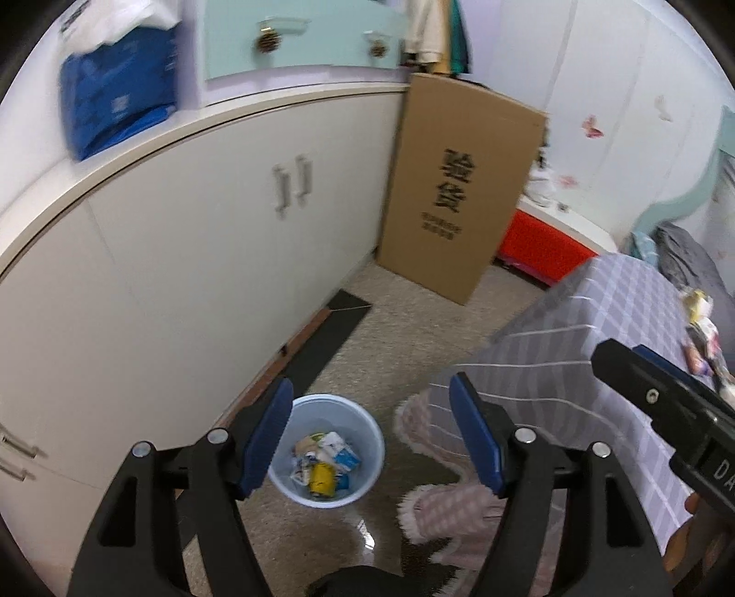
Estimate, in the real 3D scene, the distance from the pink rag located at (441, 515) to the light blue bin located at (372, 443). Report lengths in cm. Don't use digits.
thirty centimetres
Estimate, in the real 3D scene, the distance from the tall cardboard box located at (460, 184) to point (295, 525). Report lengths in cm. Don't use digits.
one hundred fourteen centimetres
Estimate, in the real 3D scene, the distance from the yellow wrapper located at (320, 478) to the red bin located at (538, 248). Report lengths in cm. Don't use digits.
one hundred twenty-eight centimetres
Estimate, in the real 3D scene, the distance from point (189, 216) to point (209, 355). Report lengths in cm. Don't use digits.
thirty-two centimetres
Estimate, in the real 3D scene, the distance from point (422, 267) to point (215, 323). Report lengths in cm. Don't use digits.
eighty-four centimetres
Estimate, in the real 3D scene, the distance from point (478, 264) to point (520, 189). Report lengths in cm. Don't use digits.
thirty-four centimetres
Range to the tall cardboard box located at (460, 184), in cm? Don't use digits.
eighty-three centimetres
What depth does the camera see the pink rag located at (441, 515) at, in cm? Don't use digits.
twenty-eight centimetres
